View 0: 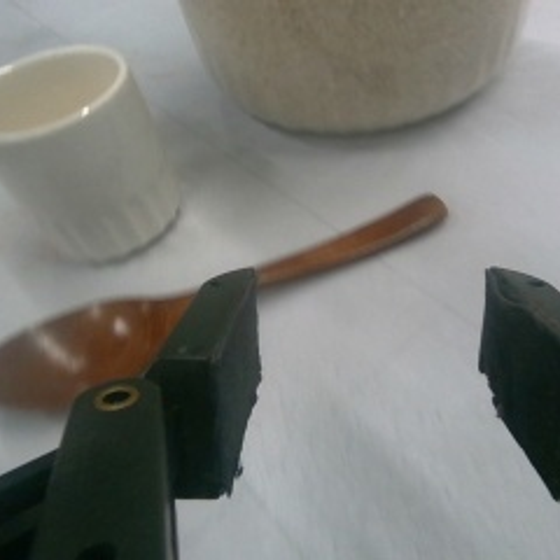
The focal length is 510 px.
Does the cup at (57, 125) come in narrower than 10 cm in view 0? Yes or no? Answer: Yes
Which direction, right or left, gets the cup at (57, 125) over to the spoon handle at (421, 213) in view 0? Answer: Right
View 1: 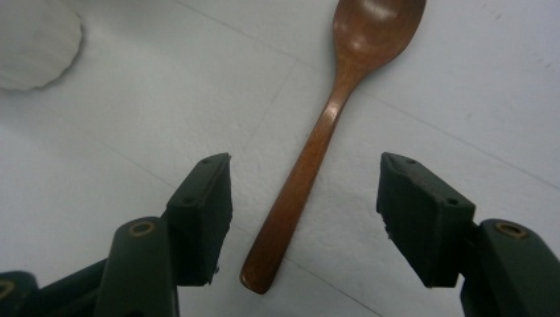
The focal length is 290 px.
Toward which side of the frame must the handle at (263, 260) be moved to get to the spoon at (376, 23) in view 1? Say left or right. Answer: Right
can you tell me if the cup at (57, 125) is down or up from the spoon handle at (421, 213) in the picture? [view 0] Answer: Up
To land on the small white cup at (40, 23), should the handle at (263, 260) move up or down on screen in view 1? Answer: Up
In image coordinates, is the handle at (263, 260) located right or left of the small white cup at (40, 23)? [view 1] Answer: Right
